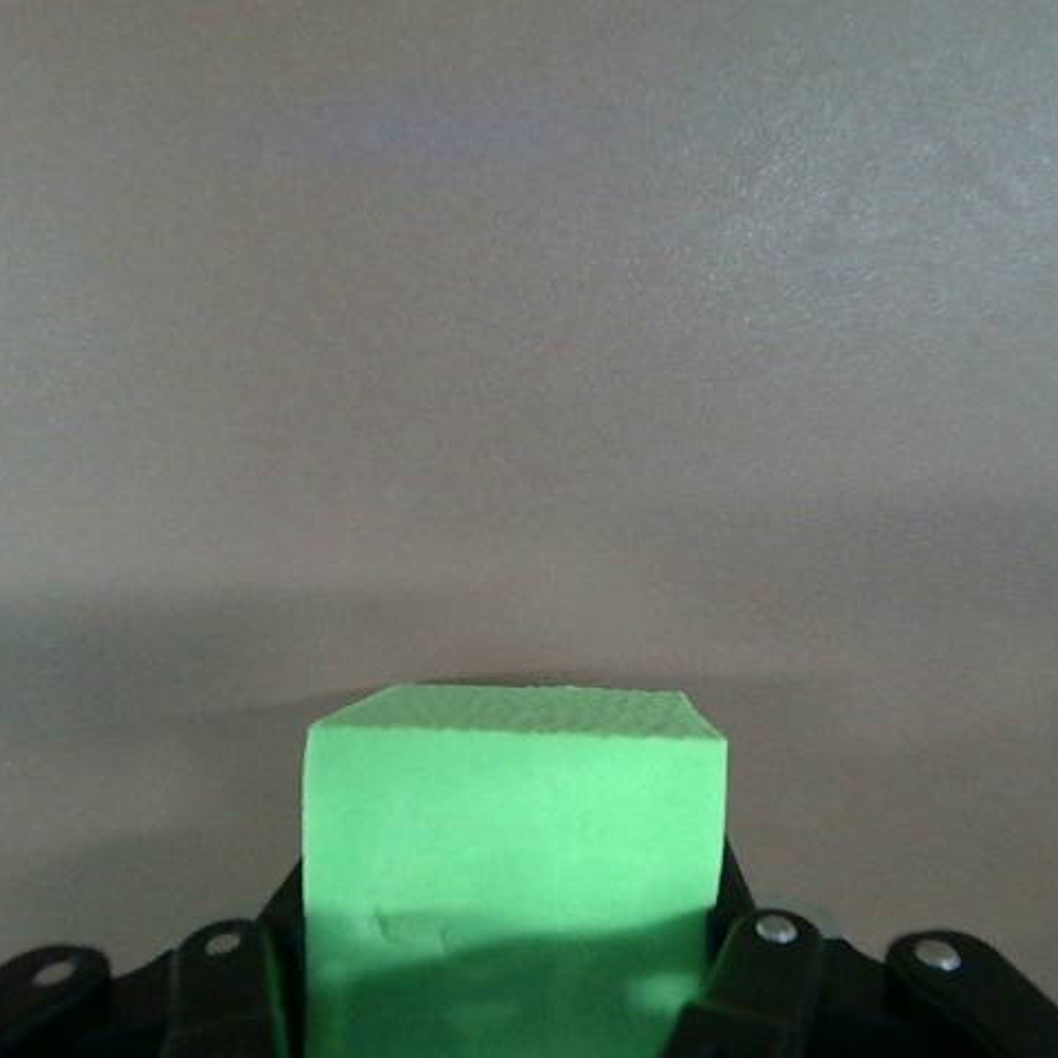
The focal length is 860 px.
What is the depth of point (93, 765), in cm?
18.3
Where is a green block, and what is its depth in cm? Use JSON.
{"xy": [514, 843], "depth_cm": 11.3}
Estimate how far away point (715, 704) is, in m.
0.188
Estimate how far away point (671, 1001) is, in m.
0.113
